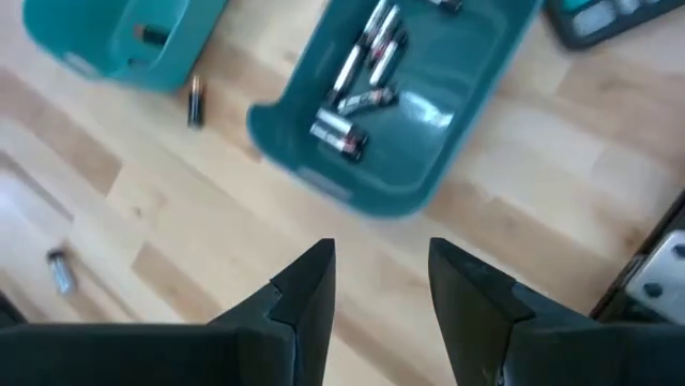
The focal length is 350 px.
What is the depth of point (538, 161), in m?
0.261
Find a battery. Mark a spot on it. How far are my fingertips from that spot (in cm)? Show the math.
Where the fingertips would meet: pixel (382, 258), depth ≈ 10.9 cm
Battery: pixel (379, 98), depth ≈ 29.2 cm
Forward = object depth - fingertip depth = 29.2 - 10.9 = 18.3 cm
Right of the fingertips ≈ 1.5 cm
Down from the fingertips ≈ -10.3 cm
Distance = sqrt(forward^2 + right^2 + down^2) = sqrt(18.3^2 + 1.5^2 + (-10.3)^2) = 21.1 cm
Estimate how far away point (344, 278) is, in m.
0.303
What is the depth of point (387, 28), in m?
0.289
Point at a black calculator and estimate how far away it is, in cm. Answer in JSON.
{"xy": [589, 20], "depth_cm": 24.2}
